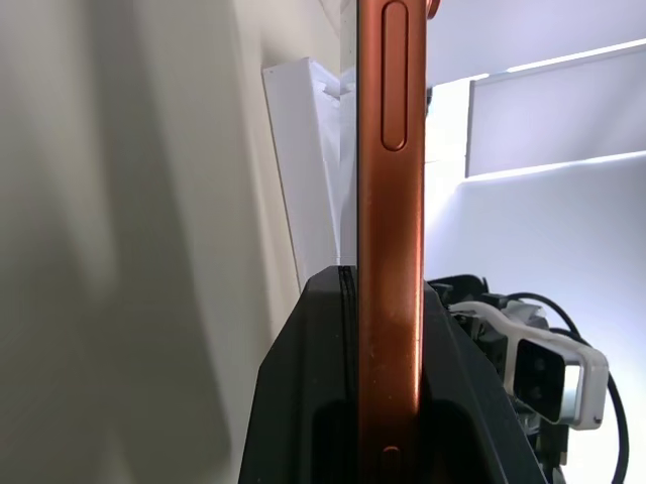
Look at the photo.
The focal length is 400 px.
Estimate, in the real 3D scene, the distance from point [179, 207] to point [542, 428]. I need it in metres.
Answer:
0.251 m
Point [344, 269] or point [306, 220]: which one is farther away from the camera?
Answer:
Point [306, 220]
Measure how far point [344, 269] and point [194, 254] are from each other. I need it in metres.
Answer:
0.045 m
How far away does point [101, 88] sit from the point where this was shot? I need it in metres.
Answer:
0.088 m
